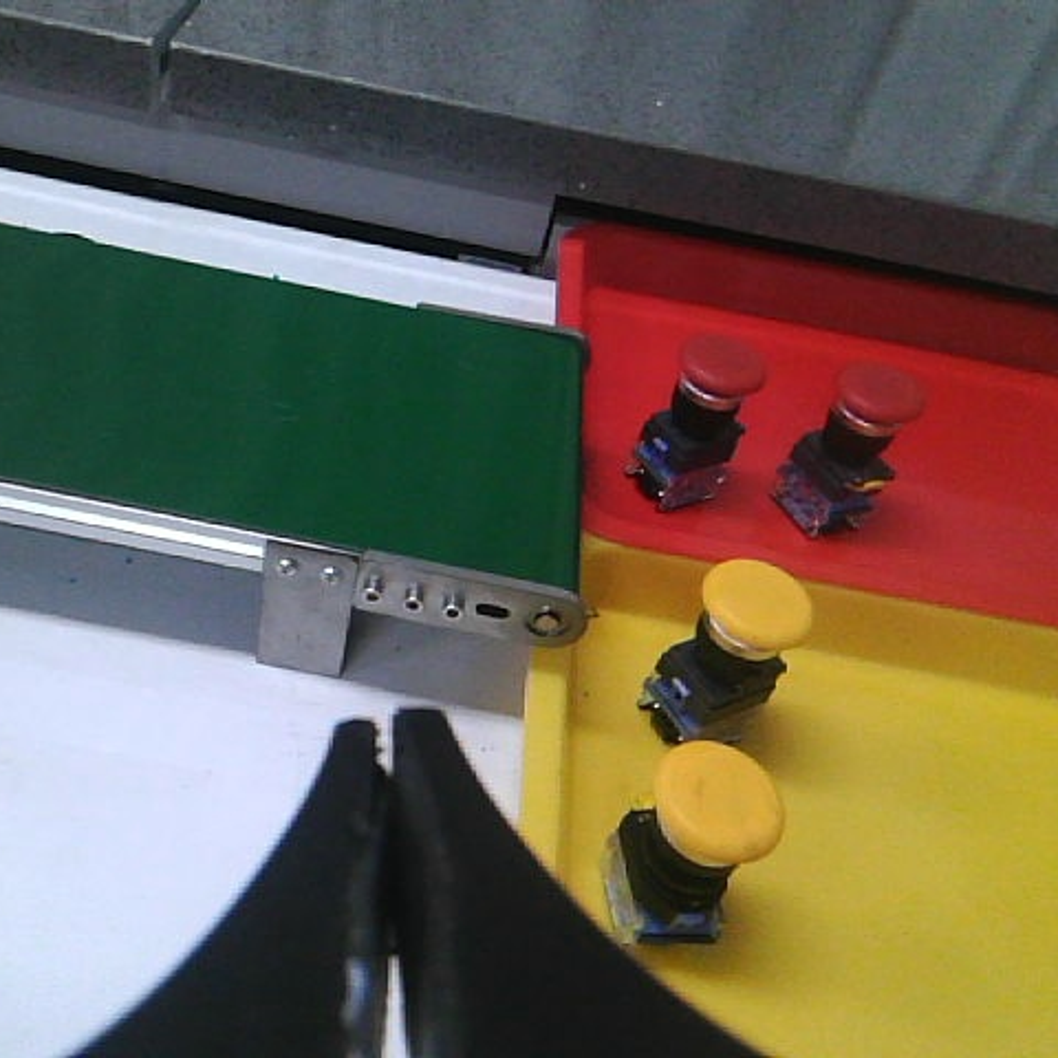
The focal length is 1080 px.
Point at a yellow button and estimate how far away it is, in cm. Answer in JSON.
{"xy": [719, 803], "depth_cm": 31.1}
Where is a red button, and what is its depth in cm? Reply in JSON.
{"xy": [724, 364], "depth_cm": 45.9}
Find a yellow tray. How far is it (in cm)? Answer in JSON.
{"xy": [913, 920], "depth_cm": 37.4}
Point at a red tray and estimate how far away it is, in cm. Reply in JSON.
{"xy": [984, 523], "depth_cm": 52.6}
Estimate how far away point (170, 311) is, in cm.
45.2
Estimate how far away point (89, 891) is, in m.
0.348
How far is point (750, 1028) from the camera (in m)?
0.342
